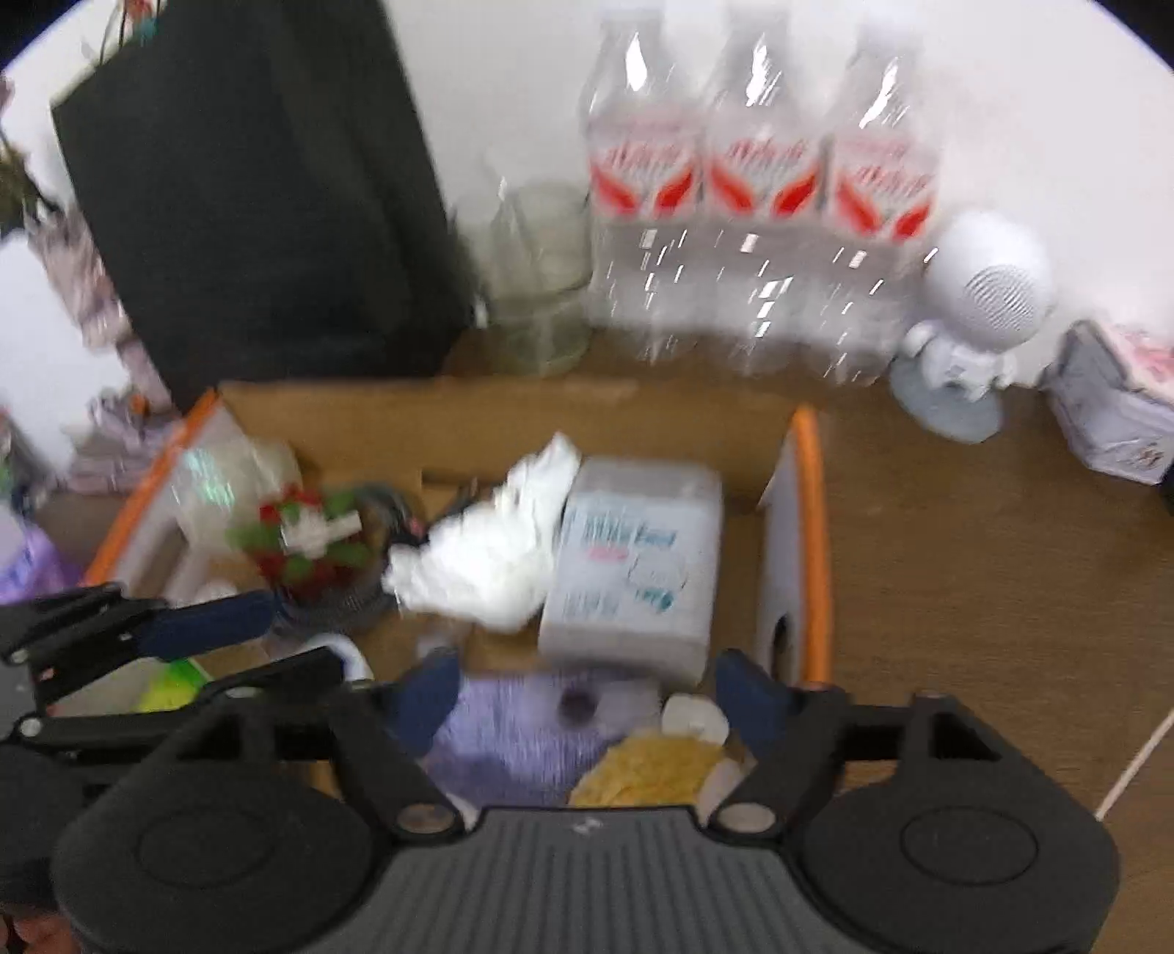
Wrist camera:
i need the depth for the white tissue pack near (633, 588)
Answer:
0.194 m
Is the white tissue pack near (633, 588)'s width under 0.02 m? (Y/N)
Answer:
N
